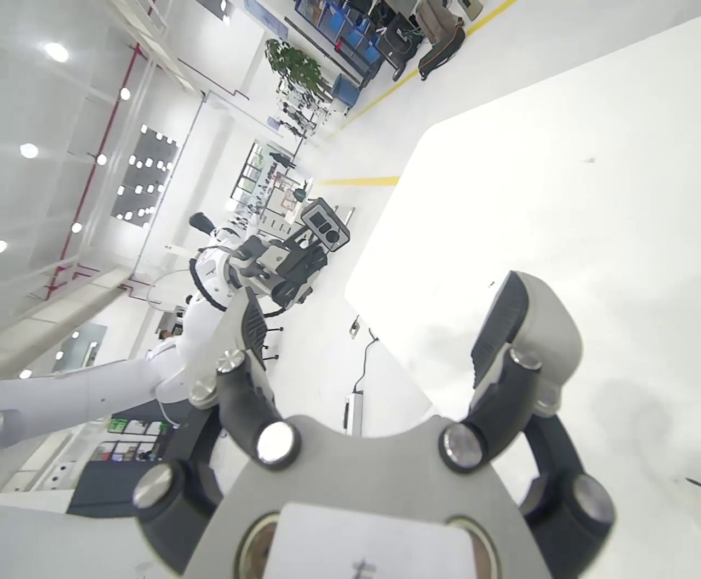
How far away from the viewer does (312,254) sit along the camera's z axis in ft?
0.737

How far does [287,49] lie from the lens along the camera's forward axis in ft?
14.217

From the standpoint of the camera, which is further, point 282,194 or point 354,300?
point 282,194

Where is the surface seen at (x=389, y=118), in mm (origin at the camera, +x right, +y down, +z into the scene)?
(221, -1925, 3079)

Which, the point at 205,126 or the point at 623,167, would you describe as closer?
the point at 623,167

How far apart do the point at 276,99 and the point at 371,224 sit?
571.2cm

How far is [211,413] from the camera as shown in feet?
0.234

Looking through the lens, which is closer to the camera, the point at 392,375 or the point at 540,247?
the point at 540,247

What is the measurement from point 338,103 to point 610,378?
5951 mm

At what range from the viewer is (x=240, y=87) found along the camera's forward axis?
5.871m

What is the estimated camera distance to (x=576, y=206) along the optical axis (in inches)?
12.60

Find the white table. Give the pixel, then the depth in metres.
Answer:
(549,192), 0.357 metres

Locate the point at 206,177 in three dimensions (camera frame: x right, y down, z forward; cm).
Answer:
(-431.4, -241.7, 634.6)

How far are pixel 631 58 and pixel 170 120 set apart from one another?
8.409 m

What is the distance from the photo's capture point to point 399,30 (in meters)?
3.067

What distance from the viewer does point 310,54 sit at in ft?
14.253

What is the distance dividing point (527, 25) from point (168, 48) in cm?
710.8

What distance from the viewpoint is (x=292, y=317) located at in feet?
11.061
